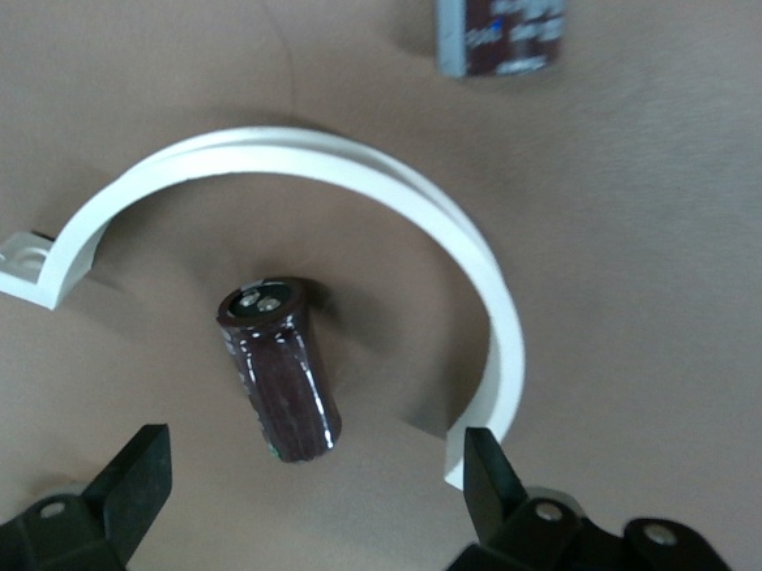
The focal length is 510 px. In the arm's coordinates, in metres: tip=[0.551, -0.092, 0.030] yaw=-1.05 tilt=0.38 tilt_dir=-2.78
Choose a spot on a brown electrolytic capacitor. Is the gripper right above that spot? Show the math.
Brown electrolytic capacitor: pixel (278, 370)
Going straight down, the gripper lands at: (321, 422)
Gap right in the image ≈ -0.012 m
Gap up in the image ≈ 0.025 m
Image right, in the arm's axes = (cos(yaw), sin(yaw)) = (cos(-1.05), sin(-1.05)) = (0.498, -0.867)
Image up, in the arm's axes = (-sin(yaw), cos(yaw)) = (0.867, 0.498)
Move = gap right × image right + gap up × image up = -0.012 × (0.498, -0.867) + 0.025 × (0.867, 0.498) = (0.016, 0.023) m
Goal = tip + move = (0.551, -0.092) + (0.016, 0.023) = (0.567, -0.069) m
Length of the move = √(0.016² + 0.023²) = 0.028 m
Lined up (within 0.02 m)? 0.028 ≥ 0.02, so no
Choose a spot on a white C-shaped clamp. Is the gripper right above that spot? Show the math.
White C-shaped clamp: pixel (317, 161)
Going straight down, the gripper lands at: (321, 422)
Gap right in the image ≈ 0.004 m
Gap up in the image ≈ 0.094 m
Image right, in the arm's axes = (cos(yaw), sin(yaw)) = (cos(-1.05), sin(-1.05)) = (0.498, -0.867)
Image up, in the arm's axes = (-sin(yaw), cos(yaw)) = (0.867, 0.498)
Move = gap right × image right + gap up × image up = 0.004 × (0.498, -0.867) + 0.094 × (0.867, 0.498) = (0.083, 0.043) m
Goal = tip + move = (0.551, -0.092) + (0.083, 0.043) = (0.634, -0.049) m
Length of the move = √(0.083² + 0.043²) = 0.093 m
Lined up (within 0.02 m)? 0.093 ≥ 0.02, so no
